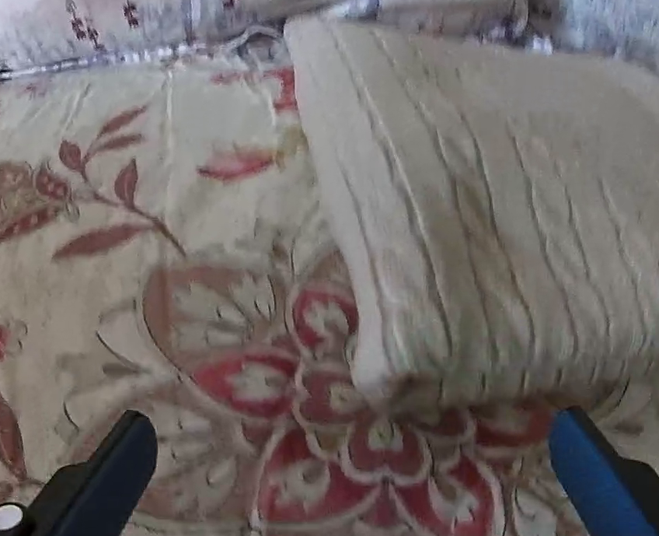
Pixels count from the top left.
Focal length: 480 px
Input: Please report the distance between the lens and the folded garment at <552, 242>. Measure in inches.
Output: 5.2 in
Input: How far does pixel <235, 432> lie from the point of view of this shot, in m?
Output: 0.132 m
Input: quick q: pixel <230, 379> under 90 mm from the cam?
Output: No
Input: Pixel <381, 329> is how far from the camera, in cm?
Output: 11.5 cm
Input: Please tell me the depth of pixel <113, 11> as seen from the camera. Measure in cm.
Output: 25.5 cm
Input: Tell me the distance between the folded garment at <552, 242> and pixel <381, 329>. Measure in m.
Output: 0.062 m
